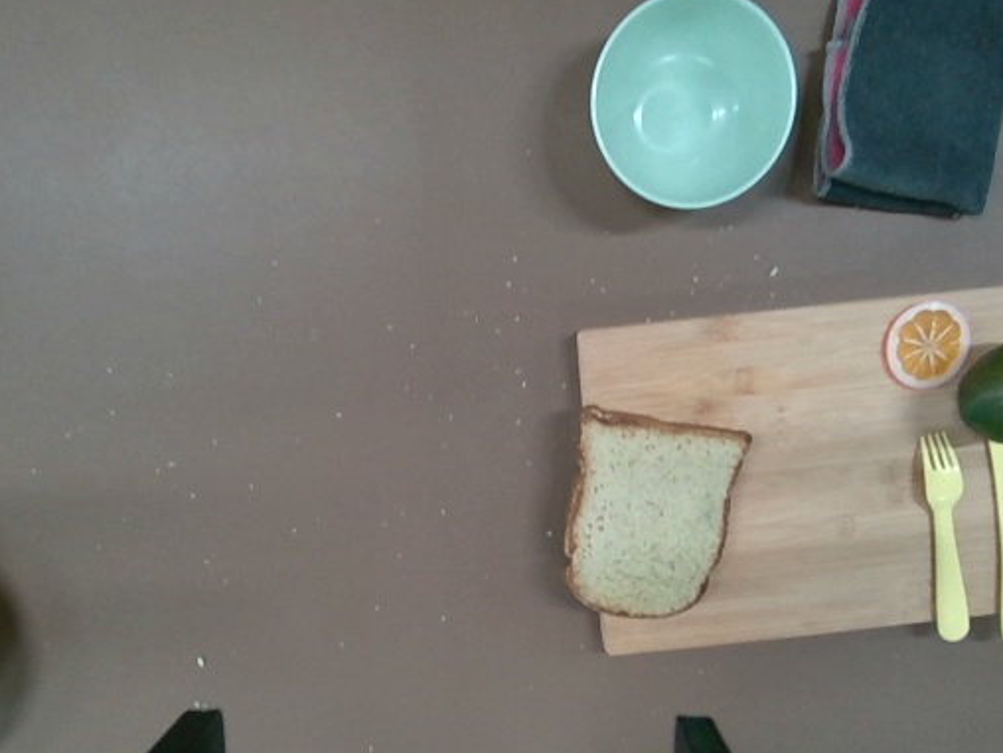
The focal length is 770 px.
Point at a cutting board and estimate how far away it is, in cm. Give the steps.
Pixel: (828, 546)
Edges: (819, 307), (849, 628)
Size in the image = sqrt((849 - 819)^2 + (628 - 307)^2) = 322 px
True size: about 23.7 cm
Depth = focal length * true size / size in the image = 770 * 23.7 / 322 = 56.7 cm
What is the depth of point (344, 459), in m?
0.55
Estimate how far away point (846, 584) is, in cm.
55.6
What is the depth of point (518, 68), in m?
0.49
